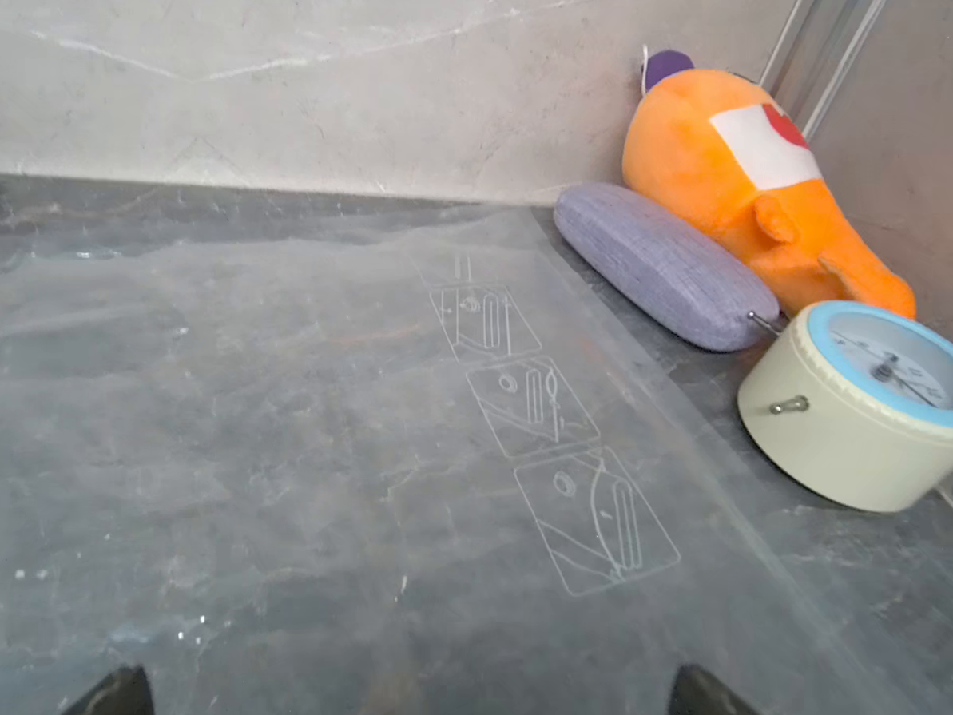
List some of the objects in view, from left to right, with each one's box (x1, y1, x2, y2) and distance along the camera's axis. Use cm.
- purple fabric glasses case: [554, 183, 780, 352]; 29.8 cm
- orange plush toy: [623, 52, 915, 319]; 33.0 cm

